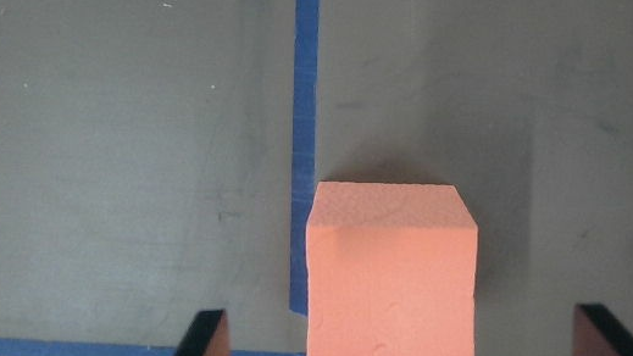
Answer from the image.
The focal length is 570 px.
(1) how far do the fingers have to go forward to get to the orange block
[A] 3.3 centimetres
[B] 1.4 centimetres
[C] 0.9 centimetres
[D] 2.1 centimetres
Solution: A
